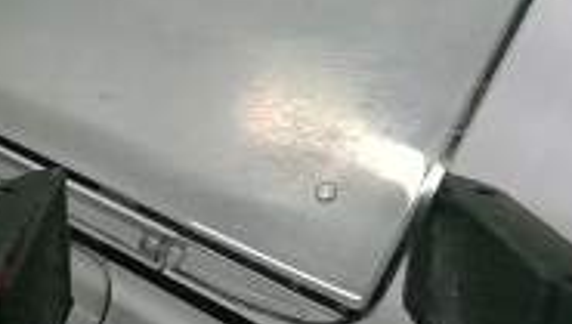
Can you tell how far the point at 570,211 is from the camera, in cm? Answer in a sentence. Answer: Relative to the camera, the point at 570,211 sits at a depth of 13.7 centimetres.
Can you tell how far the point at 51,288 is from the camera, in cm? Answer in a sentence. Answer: Relative to the camera, the point at 51,288 sits at a depth of 8.4 centimetres.
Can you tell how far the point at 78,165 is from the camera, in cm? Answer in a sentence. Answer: Relative to the camera, the point at 78,165 sits at a depth of 16.7 centimetres.
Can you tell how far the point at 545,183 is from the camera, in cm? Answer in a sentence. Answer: Relative to the camera, the point at 545,183 sits at a depth of 14.1 centimetres.
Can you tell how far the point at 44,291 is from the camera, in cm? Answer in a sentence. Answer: Relative to the camera, the point at 44,291 sits at a depth of 8.1 centimetres.
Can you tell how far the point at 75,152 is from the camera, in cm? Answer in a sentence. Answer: Relative to the camera, the point at 75,152 sits at a depth of 16.9 centimetres.
